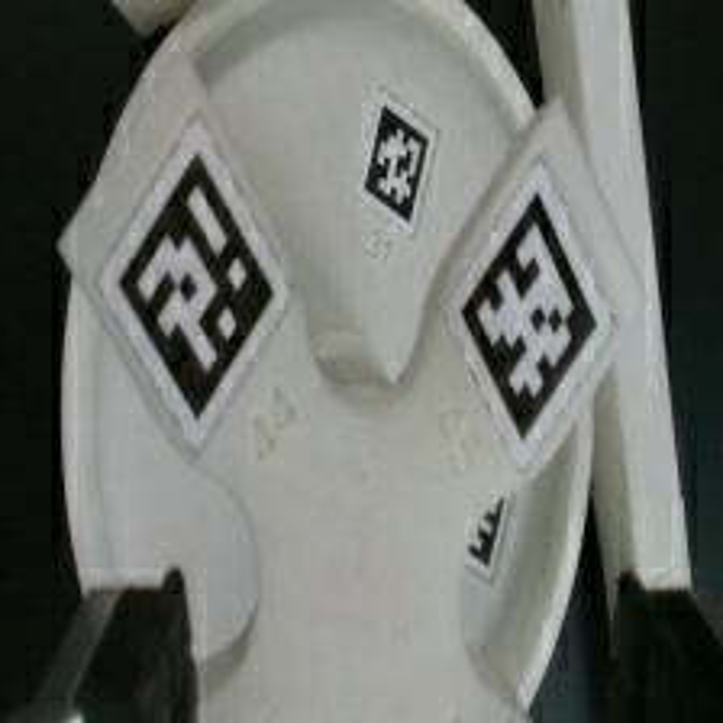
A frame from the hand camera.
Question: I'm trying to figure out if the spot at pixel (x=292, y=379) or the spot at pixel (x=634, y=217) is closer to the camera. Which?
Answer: spot at pixel (x=292, y=379)

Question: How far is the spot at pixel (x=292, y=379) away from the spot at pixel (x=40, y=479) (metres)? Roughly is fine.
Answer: 0.16

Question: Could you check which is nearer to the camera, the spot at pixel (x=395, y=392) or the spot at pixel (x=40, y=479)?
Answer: spot at pixel (x=395, y=392)

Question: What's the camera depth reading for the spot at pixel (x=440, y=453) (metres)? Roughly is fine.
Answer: 0.10

